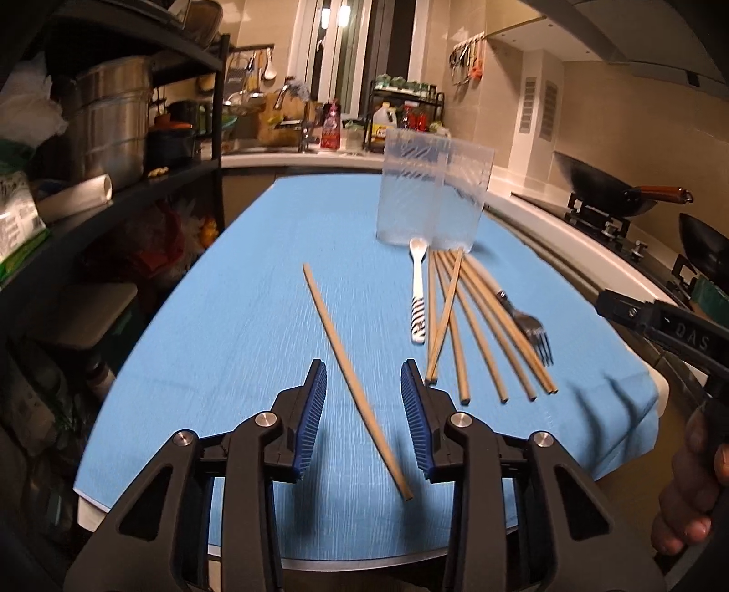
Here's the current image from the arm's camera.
**The lone chopstick at <353, 380> closer than the surface at <227, 119>?
a. No
b. Yes**
b

**Depth check: which is nearer the camera, the surface at <334, 284> or the surface at <397, 446>?
a. the surface at <334, 284>
b. the surface at <397, 446>**
b

**Tell me if the surface at <600, 347> is nearer to the camera than 100 millimeters.
a. No
b. Yes**
a

**camera to the surface at <483, 123> distance pls
a. 4632 millimeters
b. 1001 millimeters
c. 2779 millimeters
d. 1668 millimeters**
b

